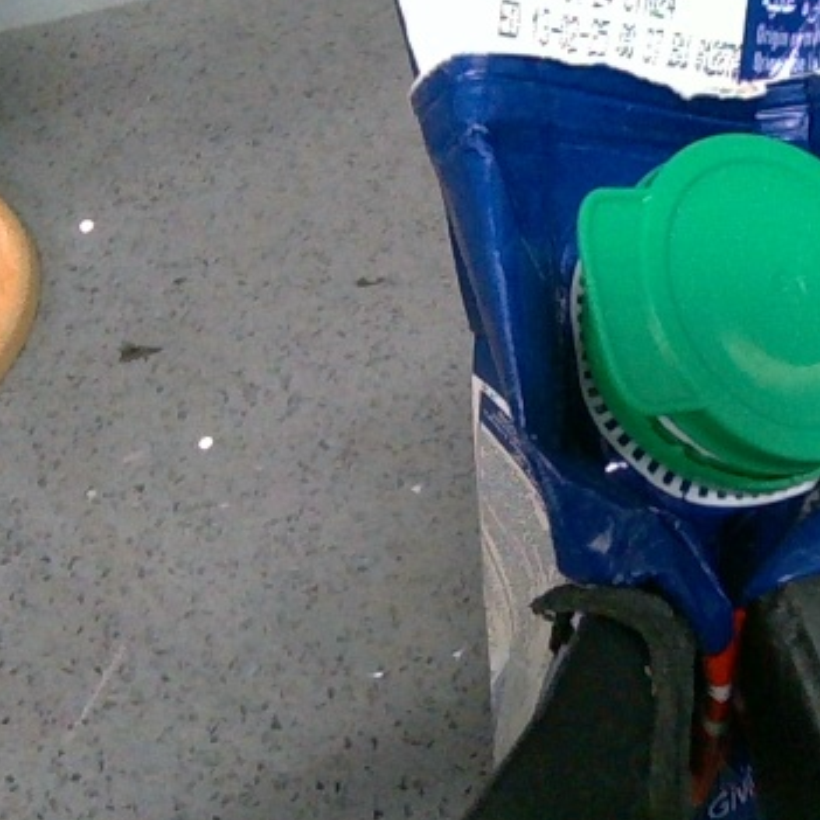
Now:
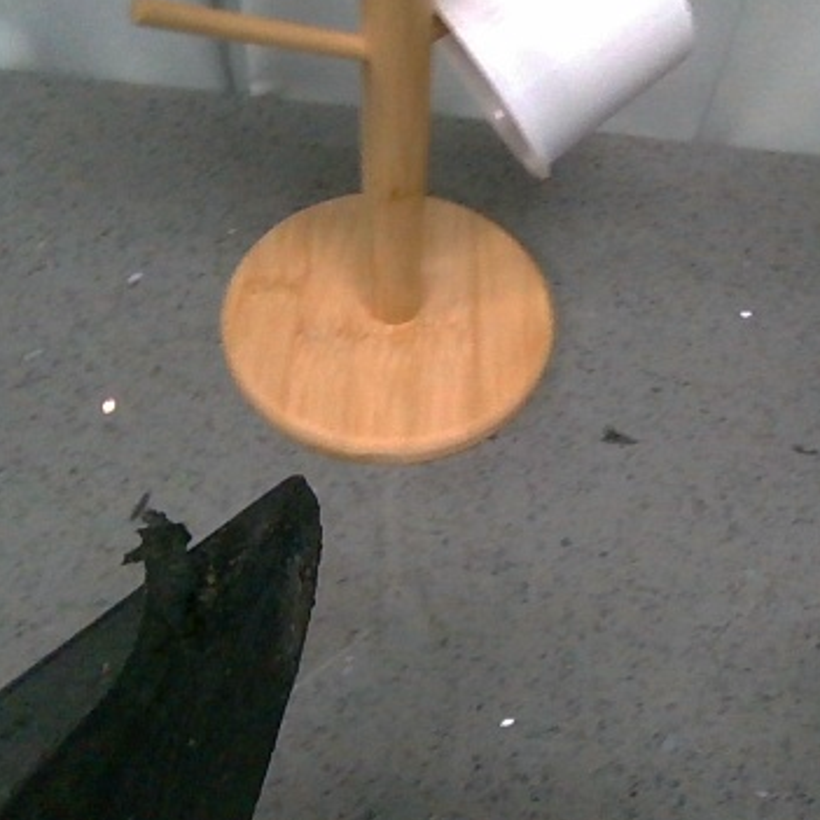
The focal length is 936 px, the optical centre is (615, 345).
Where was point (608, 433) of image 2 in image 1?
[126, 351]
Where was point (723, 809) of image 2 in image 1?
[324, 711]
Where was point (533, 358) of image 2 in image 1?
[2, 301]
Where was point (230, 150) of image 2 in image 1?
out of view
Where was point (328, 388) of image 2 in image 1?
out of view
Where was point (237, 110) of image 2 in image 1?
out of view
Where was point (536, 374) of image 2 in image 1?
[9, 319]
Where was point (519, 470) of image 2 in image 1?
[19, 434]
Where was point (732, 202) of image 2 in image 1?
[247, 39]
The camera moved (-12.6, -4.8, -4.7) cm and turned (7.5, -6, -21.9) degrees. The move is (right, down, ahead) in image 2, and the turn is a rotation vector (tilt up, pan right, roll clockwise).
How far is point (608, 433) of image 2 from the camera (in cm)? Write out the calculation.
In image 1: (126, 351)
Lens distortion: small
Corrected for the turn = (126, 351) rotated by (-7.5, 6, 21.9) degrees = (252, 311)
Disparity in x = 252 - 608 = -356 px
Pixels from centre = 252 - 615 = -363 px
Depth = (focal length * move right - pixels from centre * move ahead) / disparity = (936 * (-12.6) - (-363) * (-4.7)) / (-356) = (-11793.6 - 1706.1) / (-356) = -13499.7 / (-356) = 37.9 cm
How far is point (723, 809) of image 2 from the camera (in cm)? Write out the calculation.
In image 1: (324, 711)
Lens distortion: small
Corrected for the turn = (324, 711) rotated by (-7.5, 6, 21.9) degrees = (275, 719)
Disparity in x = 275 - 723 = -448 px
Pixels from centre = 275 - 615 = -340 px
Depth = (focal length * move right - pixels from centre * move ahead) / disparity = (936 * (-12.6) - (-340) * (-4.7)) / (-448) = (-11793.6 - 1598) / (-448) = -13391.6 / (-448) = 29.9 cm
